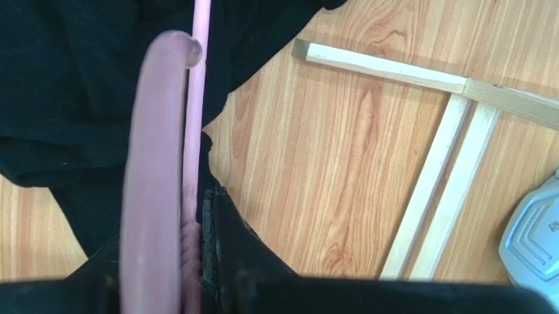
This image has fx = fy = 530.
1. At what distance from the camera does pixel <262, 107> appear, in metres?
~0.365 metres
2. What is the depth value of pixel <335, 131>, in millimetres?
~393 millimetres
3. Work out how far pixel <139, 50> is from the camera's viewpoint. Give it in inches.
~9.7 inches
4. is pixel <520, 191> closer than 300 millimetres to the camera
Nope
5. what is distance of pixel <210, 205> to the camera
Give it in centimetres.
~12.0 centimetres
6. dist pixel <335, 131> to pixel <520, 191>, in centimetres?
~19.1 centimetres
